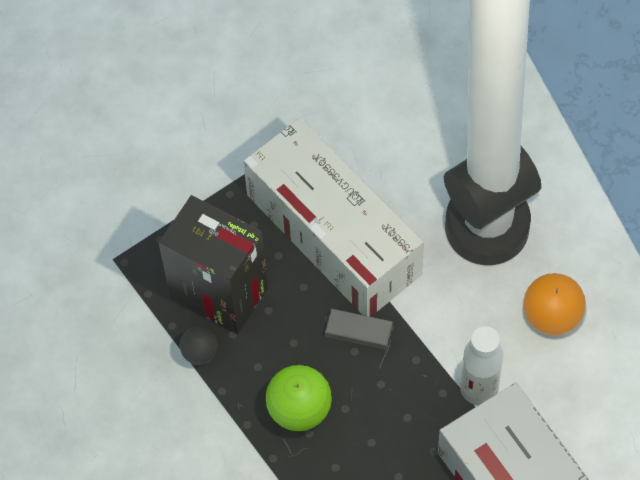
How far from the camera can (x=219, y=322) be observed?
2.410 m

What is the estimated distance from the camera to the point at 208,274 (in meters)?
2.298

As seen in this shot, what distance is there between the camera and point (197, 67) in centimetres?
256.8

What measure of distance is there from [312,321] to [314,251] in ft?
0.263

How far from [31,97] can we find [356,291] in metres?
0.484

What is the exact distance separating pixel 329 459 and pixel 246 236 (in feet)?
0.875

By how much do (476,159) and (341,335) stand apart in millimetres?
269

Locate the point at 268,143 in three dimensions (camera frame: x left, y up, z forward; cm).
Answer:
(5.9, 11.0, 241.7)

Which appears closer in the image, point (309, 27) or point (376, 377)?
point (376, 377)

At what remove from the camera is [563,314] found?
2355mm

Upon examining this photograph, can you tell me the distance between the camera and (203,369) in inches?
94.28

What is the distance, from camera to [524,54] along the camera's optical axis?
2111mm

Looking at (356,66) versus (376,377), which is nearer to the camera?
(376,377)

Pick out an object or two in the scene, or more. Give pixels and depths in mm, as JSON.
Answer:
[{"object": "block", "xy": [358, 329], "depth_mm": 2395}, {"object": "bottle", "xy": [481, 366], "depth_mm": 2275}]

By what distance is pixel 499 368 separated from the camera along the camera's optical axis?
2294 mm

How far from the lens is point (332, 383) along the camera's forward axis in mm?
2384

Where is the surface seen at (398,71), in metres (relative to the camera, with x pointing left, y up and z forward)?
(-0.095, 0.203, 2.560)

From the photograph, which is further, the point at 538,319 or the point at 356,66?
the point at 356,66
